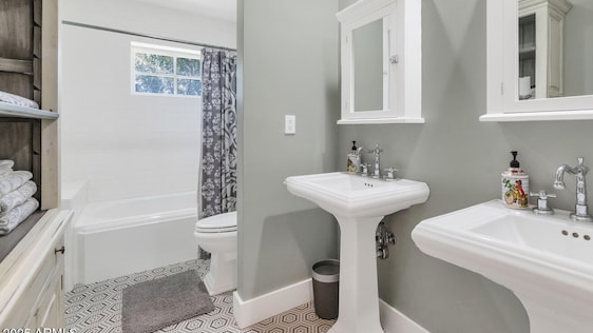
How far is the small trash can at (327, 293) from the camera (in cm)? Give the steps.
Endpoints: (326, 259), (326, 319)
Real span ~ 35.6 cm
Span in pixels = 319 - 259 = 60 px
Focal length ~ 300 px
Distance from the camera = focal length * real span / span in pixels = 300 * 35.6 / 60 = 178.0 cm
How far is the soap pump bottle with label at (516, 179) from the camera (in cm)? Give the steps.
Endpoints: (515, 150), (515, 208)
Real span ~ 20.8 cm
Span in pixels = 208 - 150 = 58 px
Distance from the camera = focal length * real span / span in pixels = 300 * 20.8 / 58 = 107.6 cm
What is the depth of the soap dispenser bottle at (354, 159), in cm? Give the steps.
Endpoints: (354, 140), (353, 173)
Real span ~ 20.6 cm
Span in pixels = sqrt((354 - 353)**2 + (173 - 140)**2) = 33 px
Distance from the camera = focal length * real span / span in pixels = 300 * 20.6 / 33 = 187.3 cm
